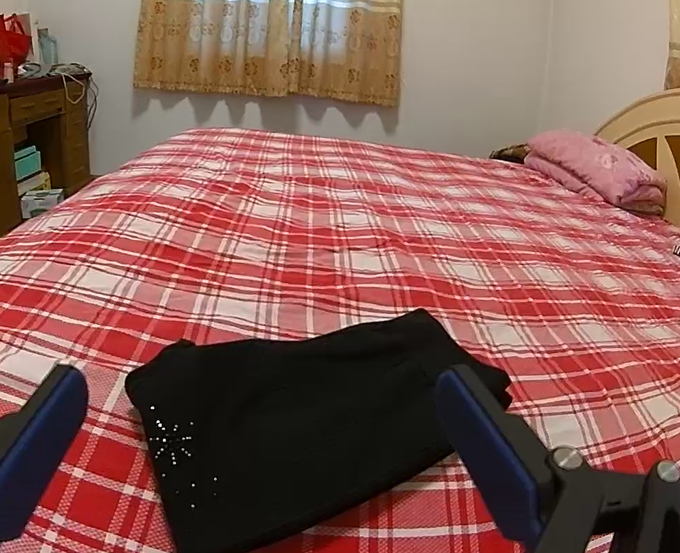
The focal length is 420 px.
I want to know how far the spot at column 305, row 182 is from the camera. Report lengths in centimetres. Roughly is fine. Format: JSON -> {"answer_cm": 94}
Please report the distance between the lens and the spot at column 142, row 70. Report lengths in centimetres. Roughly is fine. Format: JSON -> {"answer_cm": 199}
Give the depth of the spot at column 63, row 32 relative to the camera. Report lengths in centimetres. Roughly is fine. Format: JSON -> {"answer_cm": 183}
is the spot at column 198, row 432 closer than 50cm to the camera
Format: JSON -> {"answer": true}
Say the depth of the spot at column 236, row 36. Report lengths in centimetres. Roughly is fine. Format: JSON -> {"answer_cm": 199}
